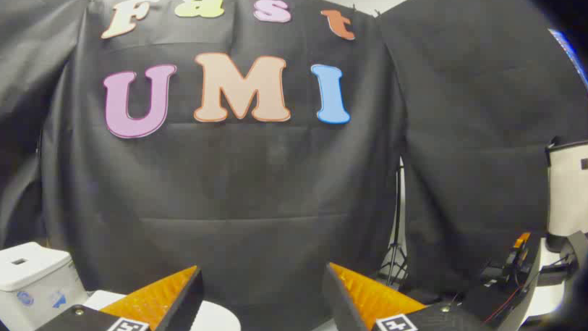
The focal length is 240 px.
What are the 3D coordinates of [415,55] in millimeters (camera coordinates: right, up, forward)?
(705, 716, 1078)

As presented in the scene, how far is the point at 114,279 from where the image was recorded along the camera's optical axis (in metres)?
0.596

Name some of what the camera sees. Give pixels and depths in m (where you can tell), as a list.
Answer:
- lid (213, 329): 0.392 m
- white panel (575, 188)
- stand (394, 250): 1.027 m
- black cloth wall (231, 199): 0.792 m

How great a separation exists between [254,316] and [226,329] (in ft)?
1.357

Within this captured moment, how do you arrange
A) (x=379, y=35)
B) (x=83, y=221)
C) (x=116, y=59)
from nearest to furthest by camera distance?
(x=83, y=221), (x=116, y=59), (x=379, y=35)

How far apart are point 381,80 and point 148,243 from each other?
1.315 meters

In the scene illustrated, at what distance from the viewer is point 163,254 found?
0.681 meters

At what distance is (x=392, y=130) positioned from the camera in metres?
1.081

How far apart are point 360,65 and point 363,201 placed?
76.7cm

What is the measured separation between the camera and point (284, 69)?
2.997 feet

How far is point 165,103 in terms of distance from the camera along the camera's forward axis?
744 millimetres

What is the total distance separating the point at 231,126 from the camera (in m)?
0.812

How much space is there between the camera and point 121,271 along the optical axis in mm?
616

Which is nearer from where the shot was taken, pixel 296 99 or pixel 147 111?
pixel 147 111

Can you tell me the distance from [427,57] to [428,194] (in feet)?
2.743

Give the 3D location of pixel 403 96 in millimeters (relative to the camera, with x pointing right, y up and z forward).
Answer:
(592, 425, 1131)

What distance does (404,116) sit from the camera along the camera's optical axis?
111.6 cm

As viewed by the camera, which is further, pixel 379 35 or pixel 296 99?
pixel 379 35
